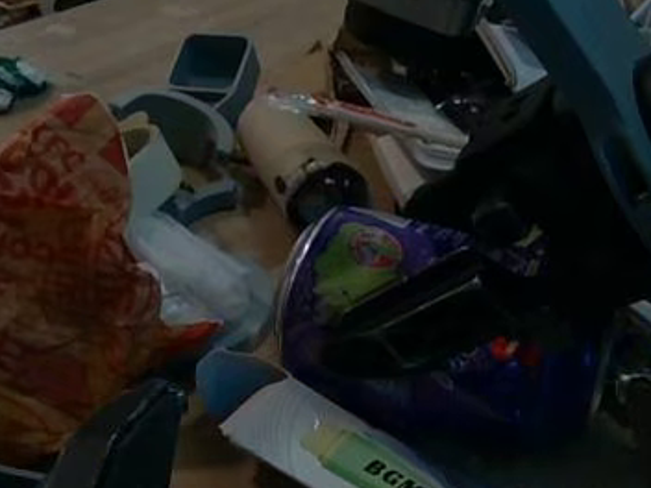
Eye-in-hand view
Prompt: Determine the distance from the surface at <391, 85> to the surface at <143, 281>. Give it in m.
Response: About 0.196 metres, straight-line.

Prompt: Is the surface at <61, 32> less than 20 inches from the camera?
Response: no

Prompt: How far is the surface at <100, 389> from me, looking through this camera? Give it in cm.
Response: 25.0 centimetres.

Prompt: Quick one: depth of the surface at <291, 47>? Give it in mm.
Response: 555 millimetres.

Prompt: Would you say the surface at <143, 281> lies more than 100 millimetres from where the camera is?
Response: yes

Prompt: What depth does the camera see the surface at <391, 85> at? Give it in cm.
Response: The surface at <391, 85> sits about 39.5 centimetres away.

